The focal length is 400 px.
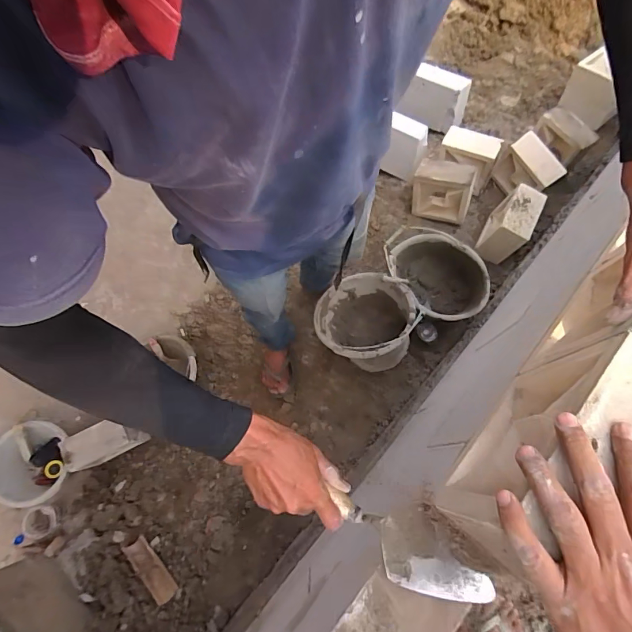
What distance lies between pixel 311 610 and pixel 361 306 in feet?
2.813

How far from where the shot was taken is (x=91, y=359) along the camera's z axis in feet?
1.229

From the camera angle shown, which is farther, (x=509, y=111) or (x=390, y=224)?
(x=509, y=111)

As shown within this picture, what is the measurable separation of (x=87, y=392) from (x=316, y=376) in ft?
3.209

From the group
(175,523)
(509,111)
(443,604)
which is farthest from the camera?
(509,111)

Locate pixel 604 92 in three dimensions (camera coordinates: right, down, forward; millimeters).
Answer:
(1027, -797, 1413)

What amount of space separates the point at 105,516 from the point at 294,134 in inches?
52.57

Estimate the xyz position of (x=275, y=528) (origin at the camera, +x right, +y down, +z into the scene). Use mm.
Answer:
(-112, 594, 1107)

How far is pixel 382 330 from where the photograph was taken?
129.3cm

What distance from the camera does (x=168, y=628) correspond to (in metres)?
1.002

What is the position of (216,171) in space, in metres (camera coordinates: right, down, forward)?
(-0.081, -0.117, 0.321)

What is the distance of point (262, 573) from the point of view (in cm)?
102.5

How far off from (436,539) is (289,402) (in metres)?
0.832

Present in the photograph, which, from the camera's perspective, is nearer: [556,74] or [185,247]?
[185,247]

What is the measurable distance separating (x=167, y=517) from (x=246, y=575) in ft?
1.011

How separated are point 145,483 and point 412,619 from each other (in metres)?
1.073

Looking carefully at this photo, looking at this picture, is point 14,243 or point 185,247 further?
point 185,247

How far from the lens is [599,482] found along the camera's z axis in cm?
26.8

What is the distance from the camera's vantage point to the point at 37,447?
1.277 meters

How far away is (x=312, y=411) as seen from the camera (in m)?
1.260

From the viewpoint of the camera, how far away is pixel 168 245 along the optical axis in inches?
59.47

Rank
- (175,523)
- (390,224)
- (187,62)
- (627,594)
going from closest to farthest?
(187,62), (627,594), (175,523), (390,224)

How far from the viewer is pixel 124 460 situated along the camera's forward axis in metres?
1.327
